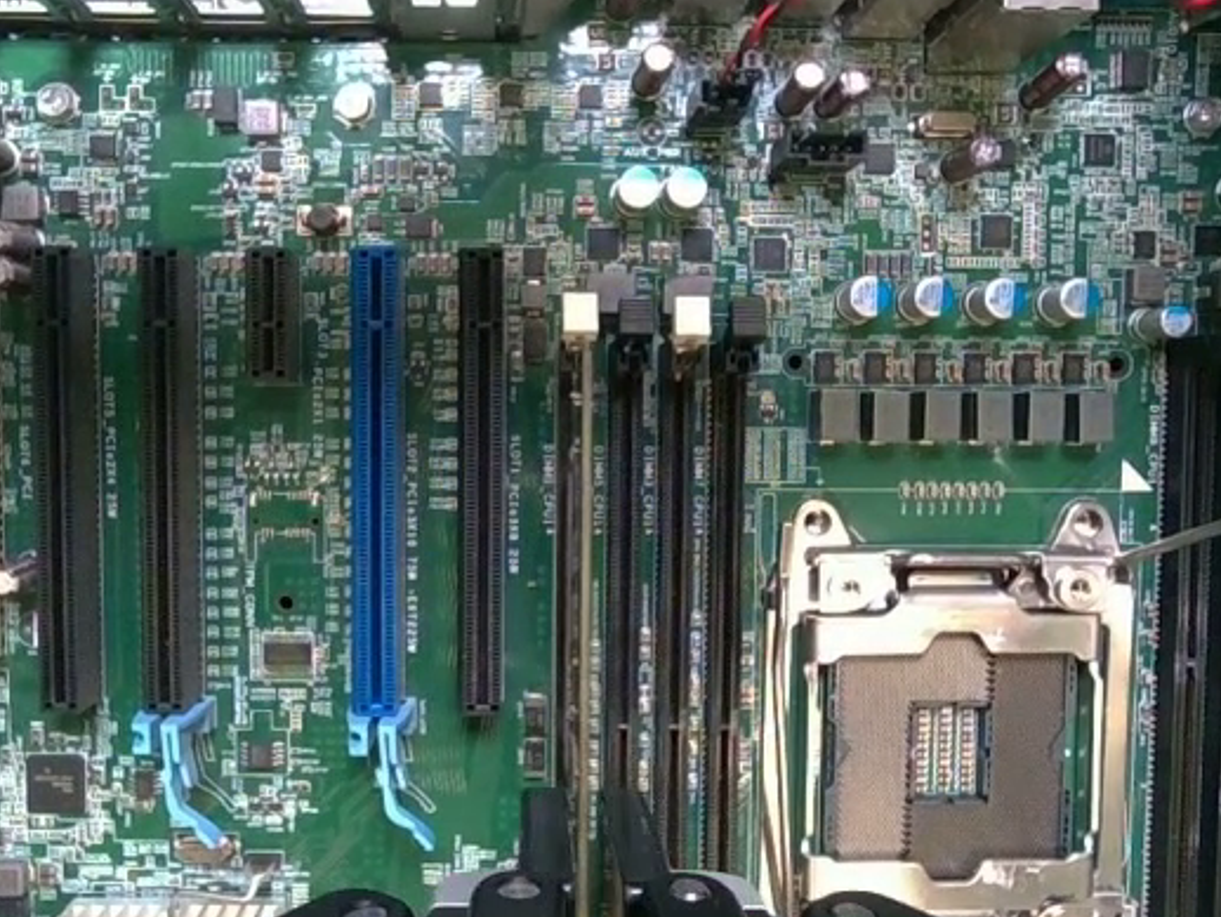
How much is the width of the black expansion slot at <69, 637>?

~1.2 centimeters

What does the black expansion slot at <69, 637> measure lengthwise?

~8.9 centimeters

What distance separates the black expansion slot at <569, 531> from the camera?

~18.8 centimeters

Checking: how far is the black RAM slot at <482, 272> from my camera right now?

~18.0 centimeters

